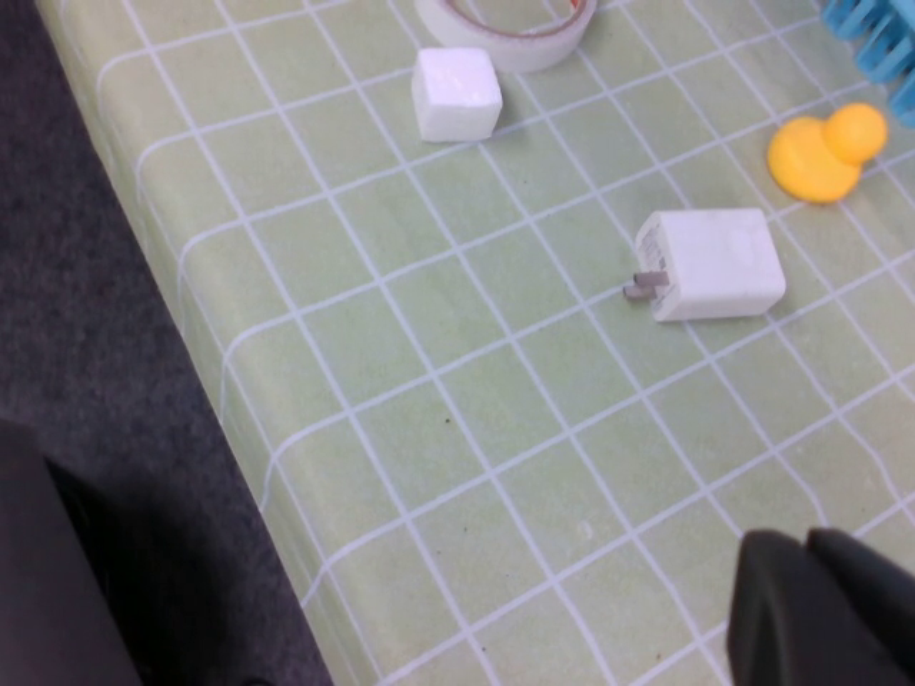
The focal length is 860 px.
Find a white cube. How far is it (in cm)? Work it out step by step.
Location: (458, 96)
Edges: (457, 47), (457, 140)
Size in pixels = 140 - 47 = 93 px
Actual size ~ 4.0 cm
Depth = focal length * actual size / size in pixels = 860 * 4.0 / 93 = 37.0 cm
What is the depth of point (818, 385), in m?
0.39
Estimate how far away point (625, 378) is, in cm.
37.1
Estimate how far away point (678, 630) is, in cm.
33.3
